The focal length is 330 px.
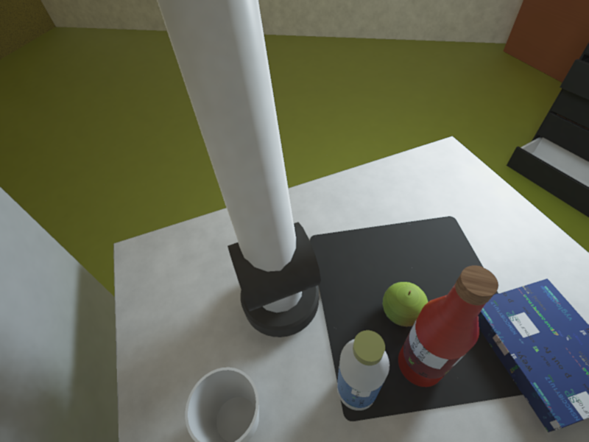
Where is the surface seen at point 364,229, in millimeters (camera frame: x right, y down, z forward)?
(131, 16, 621)

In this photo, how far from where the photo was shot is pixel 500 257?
1.856 feet

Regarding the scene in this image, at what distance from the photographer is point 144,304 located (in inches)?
21.85

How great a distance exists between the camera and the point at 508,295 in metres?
0.49

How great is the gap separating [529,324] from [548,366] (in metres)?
0.06

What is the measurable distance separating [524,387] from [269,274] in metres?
0.35

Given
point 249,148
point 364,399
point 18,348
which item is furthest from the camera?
point 18,348

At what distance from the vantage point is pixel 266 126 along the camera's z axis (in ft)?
0.96

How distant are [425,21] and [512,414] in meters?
2.62

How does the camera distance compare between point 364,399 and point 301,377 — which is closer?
point 364,399

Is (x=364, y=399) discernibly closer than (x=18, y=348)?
Yes

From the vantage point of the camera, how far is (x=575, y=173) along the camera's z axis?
57.80 inches

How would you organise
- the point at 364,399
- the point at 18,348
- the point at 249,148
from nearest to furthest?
the point at 249,148, the point at 364,399, the point at 18,348

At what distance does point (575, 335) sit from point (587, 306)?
0.291 feet

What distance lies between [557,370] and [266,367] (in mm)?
377

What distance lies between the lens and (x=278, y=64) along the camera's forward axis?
2.36 metres

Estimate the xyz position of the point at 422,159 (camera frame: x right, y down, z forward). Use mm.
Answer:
(282, -135, 735)

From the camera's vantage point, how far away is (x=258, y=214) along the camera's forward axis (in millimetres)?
346

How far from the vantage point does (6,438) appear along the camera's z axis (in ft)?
1.21

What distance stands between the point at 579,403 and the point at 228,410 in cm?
42.9

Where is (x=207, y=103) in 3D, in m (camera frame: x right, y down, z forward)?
(-0.069, -0.094, 0.266)

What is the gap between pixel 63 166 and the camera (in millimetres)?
1785

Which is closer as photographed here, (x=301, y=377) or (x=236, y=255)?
(x=236, y=255)
